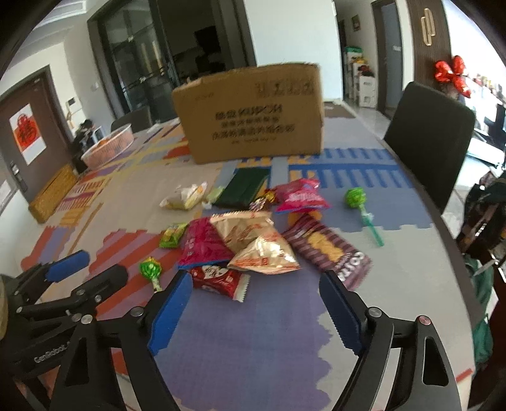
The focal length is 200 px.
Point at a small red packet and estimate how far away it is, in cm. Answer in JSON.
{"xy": [218, 280], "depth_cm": 16.0}
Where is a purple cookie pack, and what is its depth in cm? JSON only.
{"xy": [329, 253], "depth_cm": 17.2}
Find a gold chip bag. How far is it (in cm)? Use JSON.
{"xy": [256, 242], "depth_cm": 15.3}
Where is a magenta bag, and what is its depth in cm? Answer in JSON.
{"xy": [202, 245], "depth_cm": 18.8}
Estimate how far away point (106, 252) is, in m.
0.235
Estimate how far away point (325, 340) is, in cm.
12.5
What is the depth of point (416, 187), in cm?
21.6
